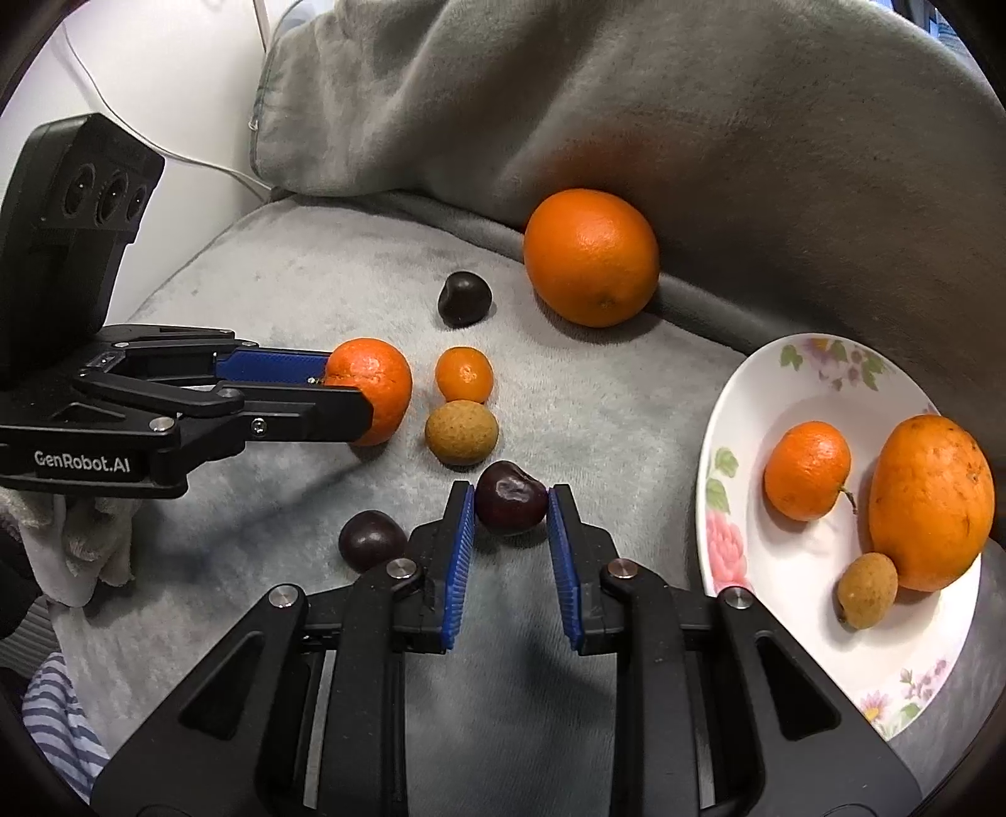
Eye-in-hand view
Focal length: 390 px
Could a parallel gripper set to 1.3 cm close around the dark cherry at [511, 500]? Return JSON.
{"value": false}
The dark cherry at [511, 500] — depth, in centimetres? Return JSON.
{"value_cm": 12.1}
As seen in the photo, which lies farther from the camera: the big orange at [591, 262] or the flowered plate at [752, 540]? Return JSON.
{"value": "big orange"}
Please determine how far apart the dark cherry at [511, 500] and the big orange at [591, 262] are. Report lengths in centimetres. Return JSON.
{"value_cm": 9.9}
